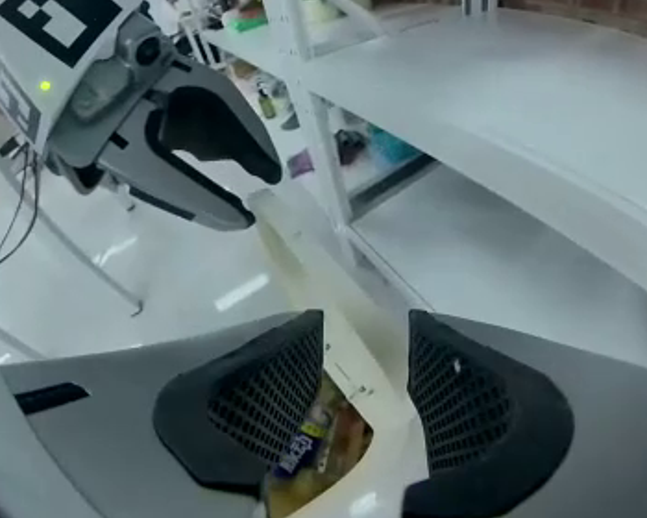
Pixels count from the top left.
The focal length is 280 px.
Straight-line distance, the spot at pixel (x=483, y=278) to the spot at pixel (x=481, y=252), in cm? 6.7 cm
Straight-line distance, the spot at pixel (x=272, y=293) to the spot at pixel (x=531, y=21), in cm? 103.1 cm
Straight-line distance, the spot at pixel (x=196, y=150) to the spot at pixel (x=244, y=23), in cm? 114.8 cm
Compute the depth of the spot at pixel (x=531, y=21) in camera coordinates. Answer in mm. 347 mm
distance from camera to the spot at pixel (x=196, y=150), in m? 0.210 m
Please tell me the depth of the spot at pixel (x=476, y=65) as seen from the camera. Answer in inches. 10.6 in
